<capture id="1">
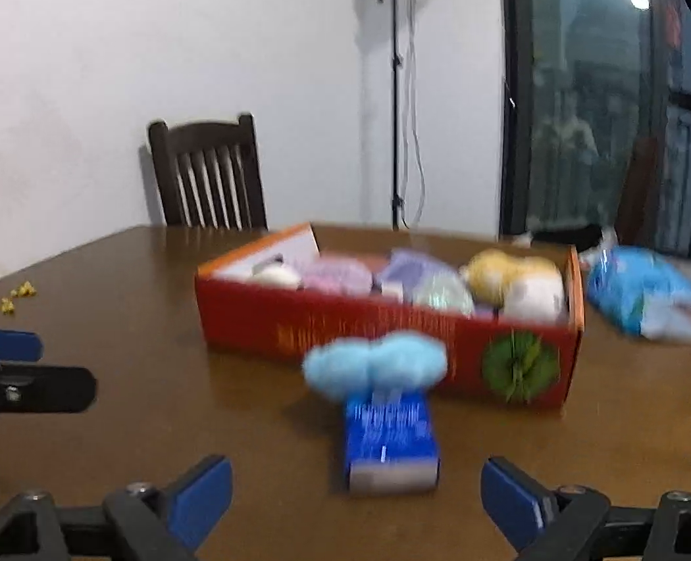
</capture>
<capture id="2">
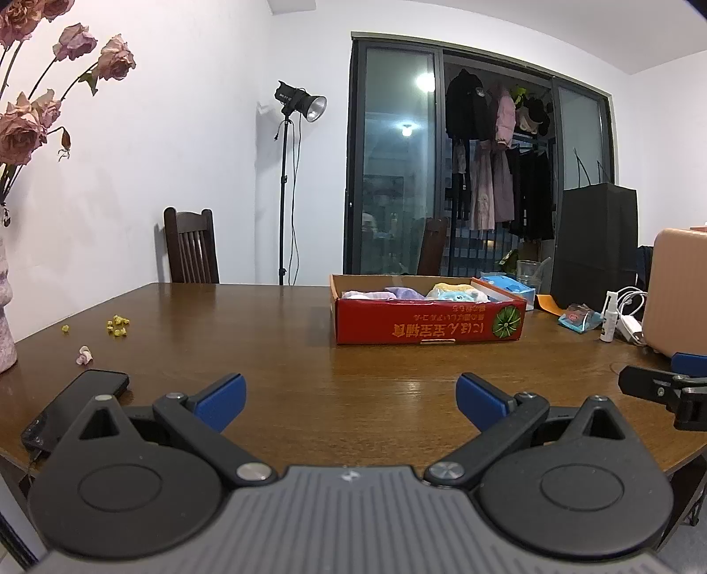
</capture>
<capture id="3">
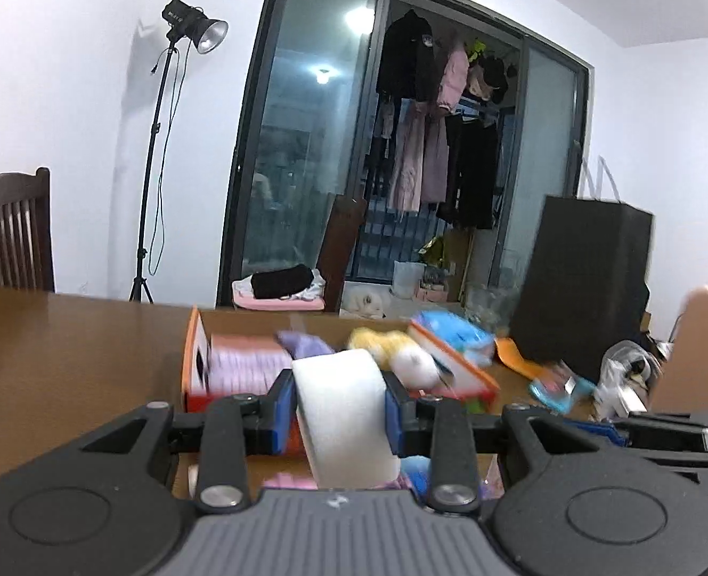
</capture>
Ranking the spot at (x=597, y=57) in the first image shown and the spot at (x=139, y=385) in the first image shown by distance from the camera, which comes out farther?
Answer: The spot at (x=597, y=57) in the first image shown
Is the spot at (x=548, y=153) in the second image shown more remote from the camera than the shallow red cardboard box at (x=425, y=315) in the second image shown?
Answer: Yes
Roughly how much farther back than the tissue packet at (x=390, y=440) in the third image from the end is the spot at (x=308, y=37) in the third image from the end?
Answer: 130.4 cm
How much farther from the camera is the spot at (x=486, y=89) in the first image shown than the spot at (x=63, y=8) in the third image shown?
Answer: 110.2 cm
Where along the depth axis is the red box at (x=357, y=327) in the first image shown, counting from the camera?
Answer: 36.4 cm
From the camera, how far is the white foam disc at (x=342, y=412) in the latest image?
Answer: 13.5 cm
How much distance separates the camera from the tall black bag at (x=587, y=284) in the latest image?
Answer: 59.8 cm
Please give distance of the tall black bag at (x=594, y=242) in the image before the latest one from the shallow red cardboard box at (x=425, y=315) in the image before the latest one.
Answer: 49.7 cm
